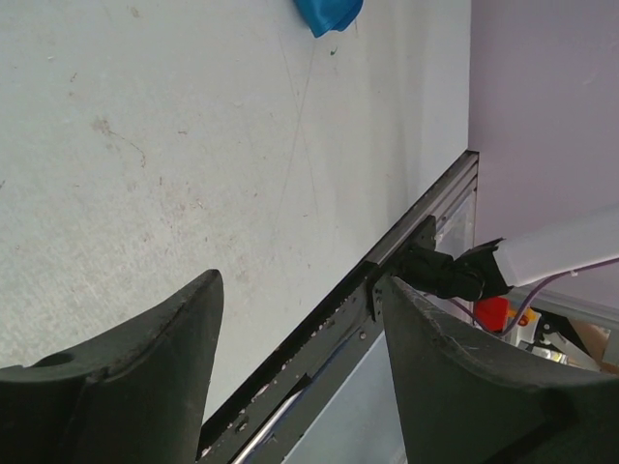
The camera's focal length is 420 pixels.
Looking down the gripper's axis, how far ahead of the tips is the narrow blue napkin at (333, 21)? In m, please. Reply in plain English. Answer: The axial distance from the jaws to the narrow blue napkin at (333, 21) is 0.282 meters.
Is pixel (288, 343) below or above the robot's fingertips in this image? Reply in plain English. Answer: Pixel (288, 343) appears below the robot's fingertips in the image.
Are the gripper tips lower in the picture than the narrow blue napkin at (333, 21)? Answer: Yes.
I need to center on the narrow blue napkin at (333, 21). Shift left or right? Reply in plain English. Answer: For alignment with the narrow blue napkin at (333, 21), the direction of travel is right.
